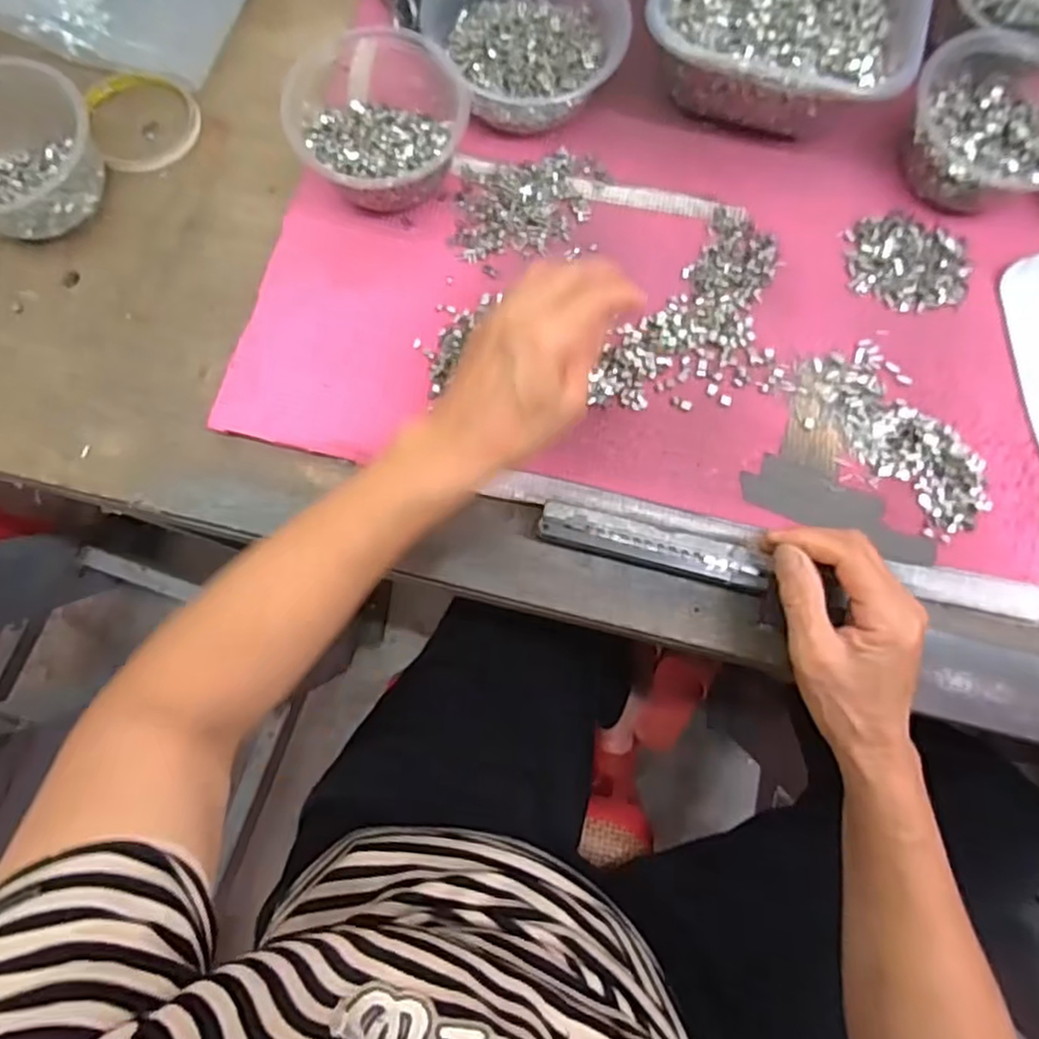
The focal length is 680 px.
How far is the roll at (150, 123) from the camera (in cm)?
50.0
